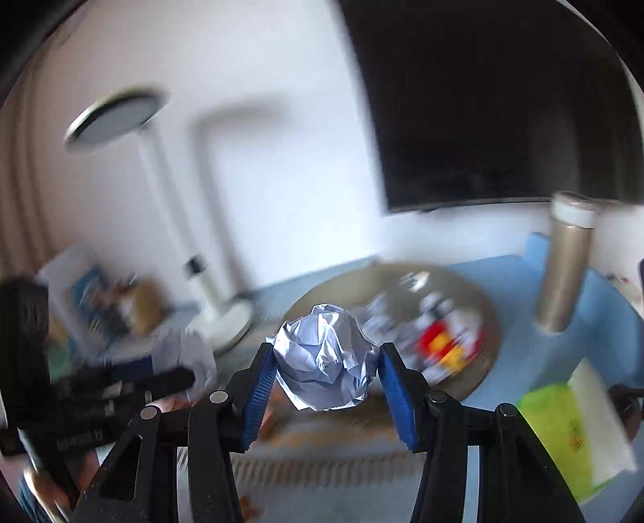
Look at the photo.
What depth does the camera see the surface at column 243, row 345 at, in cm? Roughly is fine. 40cm.
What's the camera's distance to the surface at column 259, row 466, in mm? 206mm.
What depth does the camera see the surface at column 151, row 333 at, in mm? 497mm.
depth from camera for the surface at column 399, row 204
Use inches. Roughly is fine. 13in.
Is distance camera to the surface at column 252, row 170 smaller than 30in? Yes.
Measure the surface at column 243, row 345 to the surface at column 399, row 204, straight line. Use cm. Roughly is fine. 34cm.
